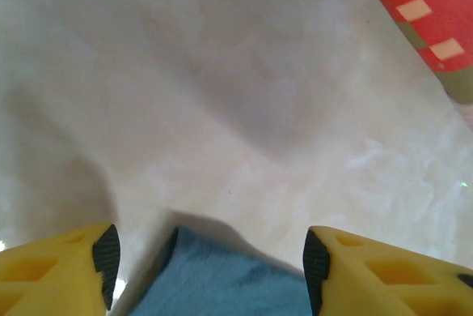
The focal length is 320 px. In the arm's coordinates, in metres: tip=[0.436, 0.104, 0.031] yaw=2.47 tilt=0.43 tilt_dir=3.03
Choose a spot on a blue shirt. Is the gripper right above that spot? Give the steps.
Blue shirt: at (214, 288)
Spot straight below the gripper: (195, 216)
Offset right in the picture ≈ 0.006 m
Offset up in the picture ≈ -0.028 m
Picture right, in the arm's axes = (cos(yaw), sin(yaw)) = (cos(2.47), sin(2.47)) = (-0.783, 0.622)
Picture up, in the arm's axes = (-sin(yaw), cos(yaw)) = (-0.622, -0.783)
Move = offset right × picture right + offset up × picture up = 0.006 × (-0.783, 0.622) + (-0.028) × (-0.622, -0.783) = (0.013, 0.026) m
Goal = tip + move = (0.436, 0.104) + (0.013, 0.026) = (0.449, 0.130) m
Length of the move = √(0.013² + 0.026²) = 0.029 m
Lined up (within 0.02 m)? 0.029 ≥ 0.02, so no
